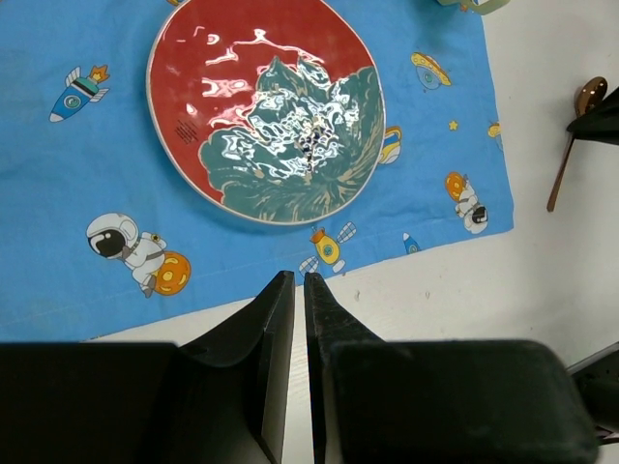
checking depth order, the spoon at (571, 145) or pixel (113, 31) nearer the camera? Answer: Pixel (113, 31).
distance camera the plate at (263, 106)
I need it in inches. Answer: Roughly 13.3 in.
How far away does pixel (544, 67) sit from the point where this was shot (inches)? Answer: Roughly 20.0 in.
